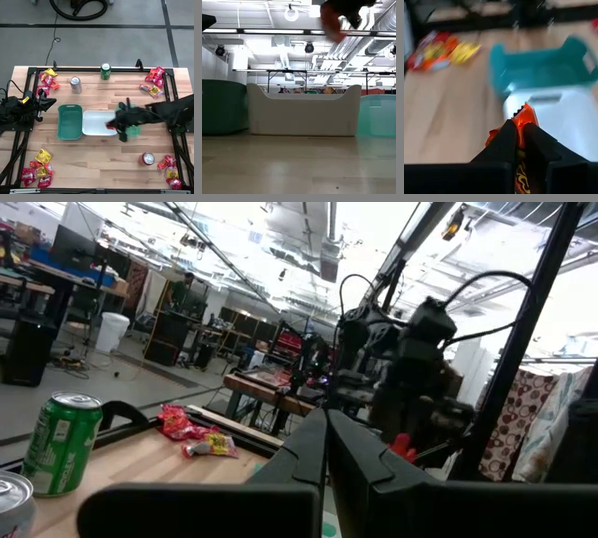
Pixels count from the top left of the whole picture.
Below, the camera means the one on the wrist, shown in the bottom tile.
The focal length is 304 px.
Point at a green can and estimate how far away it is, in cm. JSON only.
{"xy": [64, 442], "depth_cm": 36.1}
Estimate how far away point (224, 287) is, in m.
5.725
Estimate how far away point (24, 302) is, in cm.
310.7
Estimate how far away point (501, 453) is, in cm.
316.7
